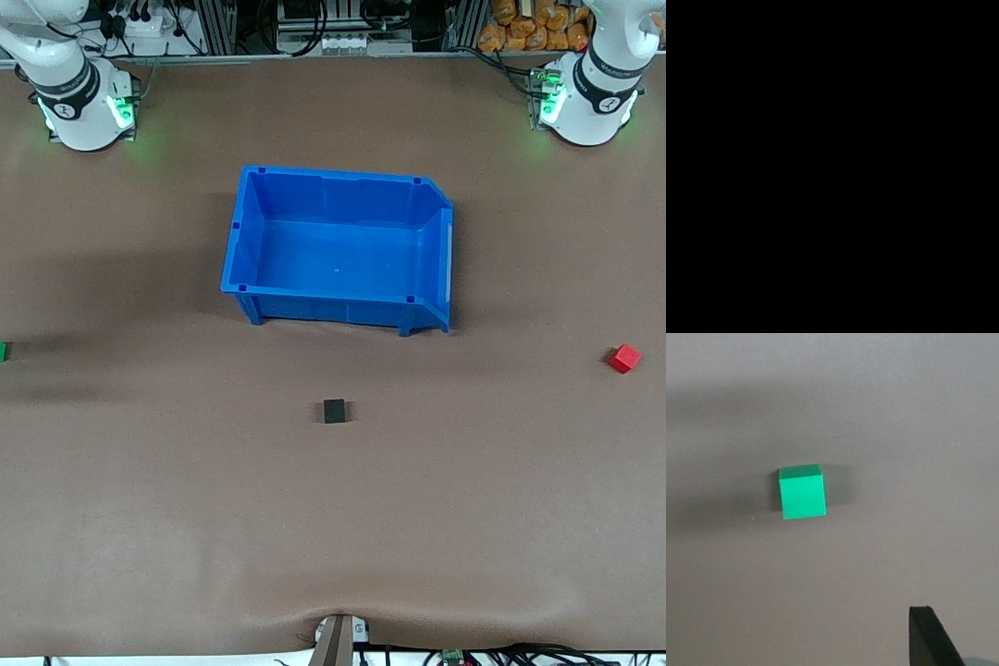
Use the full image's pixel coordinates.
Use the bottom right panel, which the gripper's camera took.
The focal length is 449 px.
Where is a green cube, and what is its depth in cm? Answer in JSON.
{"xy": [802, 493], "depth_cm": 36.6}
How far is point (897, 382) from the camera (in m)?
0.375
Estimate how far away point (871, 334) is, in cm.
36.5
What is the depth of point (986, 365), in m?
0.374
